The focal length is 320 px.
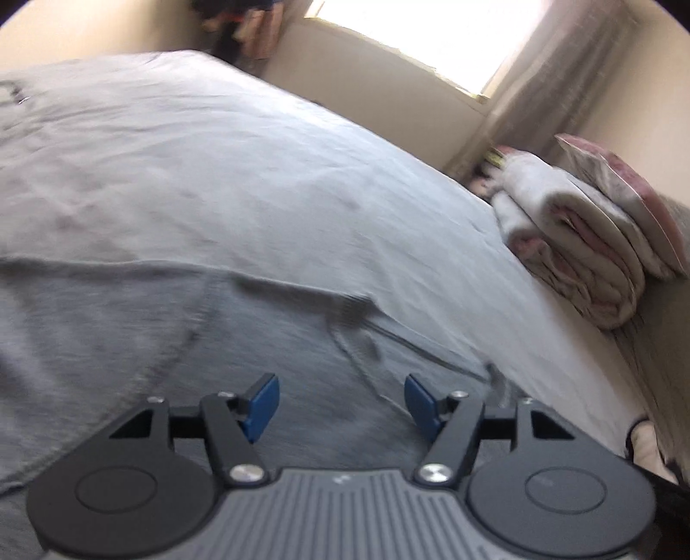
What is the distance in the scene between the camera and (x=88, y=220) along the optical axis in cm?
18.7

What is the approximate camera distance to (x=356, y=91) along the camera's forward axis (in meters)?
1.76

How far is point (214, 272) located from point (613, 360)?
0.87m

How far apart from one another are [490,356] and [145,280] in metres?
0.33

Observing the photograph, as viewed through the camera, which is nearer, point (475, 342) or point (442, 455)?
point (442, 455)

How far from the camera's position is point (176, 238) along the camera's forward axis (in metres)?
0.22

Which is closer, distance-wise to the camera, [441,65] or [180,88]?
[180,88]

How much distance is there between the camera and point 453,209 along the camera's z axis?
72.4 cm

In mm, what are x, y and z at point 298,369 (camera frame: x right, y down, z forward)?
(-26, 40, 193)

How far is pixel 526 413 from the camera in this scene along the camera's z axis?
7.7cm

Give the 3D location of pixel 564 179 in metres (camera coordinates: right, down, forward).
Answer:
(0.629, -0.350, 0.699)

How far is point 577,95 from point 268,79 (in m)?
2.09

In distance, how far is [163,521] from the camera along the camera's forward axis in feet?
0.14

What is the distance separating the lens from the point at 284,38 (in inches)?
62.39

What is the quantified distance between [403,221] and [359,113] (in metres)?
1.75

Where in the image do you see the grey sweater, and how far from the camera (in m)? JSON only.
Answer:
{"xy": [130, 345], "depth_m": 0.148}

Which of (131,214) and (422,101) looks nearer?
(131,214)

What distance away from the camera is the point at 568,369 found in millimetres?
412
